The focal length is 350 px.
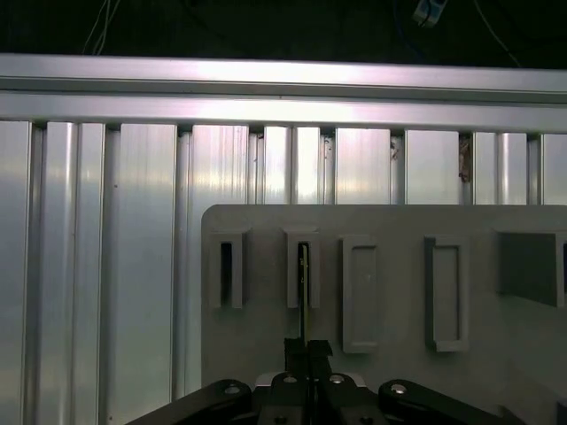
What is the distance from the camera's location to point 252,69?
19.5 centimetres

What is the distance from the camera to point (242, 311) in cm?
18.6

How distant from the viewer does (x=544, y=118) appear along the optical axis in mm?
201

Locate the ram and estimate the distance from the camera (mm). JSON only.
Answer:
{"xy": [303, 283], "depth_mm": 170}

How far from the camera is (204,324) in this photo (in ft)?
0.610

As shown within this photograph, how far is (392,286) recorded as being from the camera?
0.187m

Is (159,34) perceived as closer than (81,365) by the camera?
No

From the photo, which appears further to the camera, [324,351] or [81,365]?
[81,365]

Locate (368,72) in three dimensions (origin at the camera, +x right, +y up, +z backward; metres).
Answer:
(0.049, 0.082, -0.197)

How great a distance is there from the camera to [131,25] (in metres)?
1.039

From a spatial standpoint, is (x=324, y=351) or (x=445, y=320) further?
(x=445, y=320)

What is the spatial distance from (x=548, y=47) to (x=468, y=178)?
4.051 feet

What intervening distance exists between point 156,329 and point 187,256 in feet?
0.142

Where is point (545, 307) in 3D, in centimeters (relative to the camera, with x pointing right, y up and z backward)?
(14.5, -4.9, -19.1)

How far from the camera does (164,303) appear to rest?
0.191 m

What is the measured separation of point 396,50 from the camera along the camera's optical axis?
105.3cm

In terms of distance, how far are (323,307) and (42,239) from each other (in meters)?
0.159

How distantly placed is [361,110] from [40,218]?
189 mm
